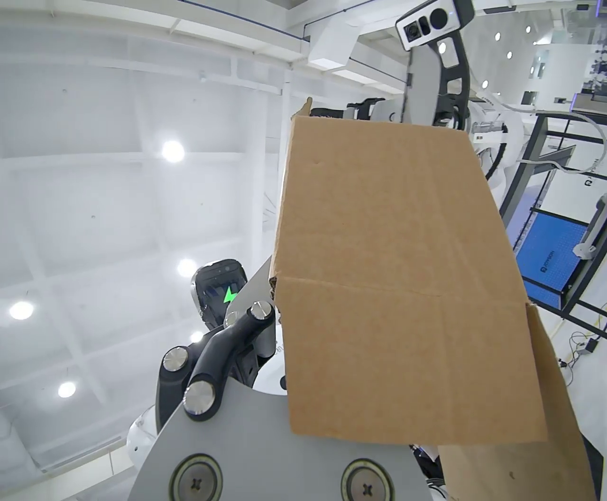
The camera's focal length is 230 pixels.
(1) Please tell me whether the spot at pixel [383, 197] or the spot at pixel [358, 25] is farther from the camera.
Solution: spot at pixel [358, 25]
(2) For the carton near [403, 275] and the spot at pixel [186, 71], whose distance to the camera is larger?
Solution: spot at pixel [186, 71]
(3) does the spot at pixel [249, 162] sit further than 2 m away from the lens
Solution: yes
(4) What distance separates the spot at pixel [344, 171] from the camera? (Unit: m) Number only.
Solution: 0.09
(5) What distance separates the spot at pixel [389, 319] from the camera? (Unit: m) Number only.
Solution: 0.06
